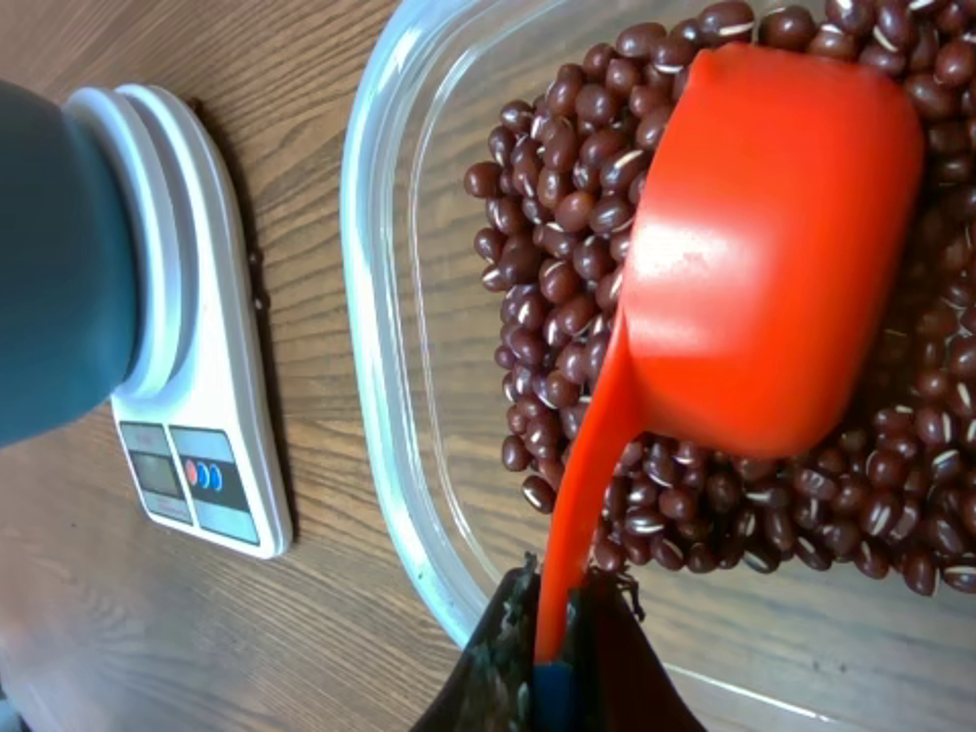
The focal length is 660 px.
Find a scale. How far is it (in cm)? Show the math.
Location: (196, 407)
Edges: (139, 86), (213, 542)
Size in the image = √((213 - 139)² + (542 - 86)²) = 462 px
True size ≈ 21.2 cm
Depth = focal length × true size / size in the image = 660 × 21.2 / 462 = 30.3 cm
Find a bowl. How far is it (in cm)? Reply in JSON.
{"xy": [13, 265], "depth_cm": 22.8}
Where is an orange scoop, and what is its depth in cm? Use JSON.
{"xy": [775, 242], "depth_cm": 8.4}
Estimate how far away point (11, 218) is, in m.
0.227
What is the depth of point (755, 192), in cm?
8.6
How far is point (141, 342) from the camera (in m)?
0.283
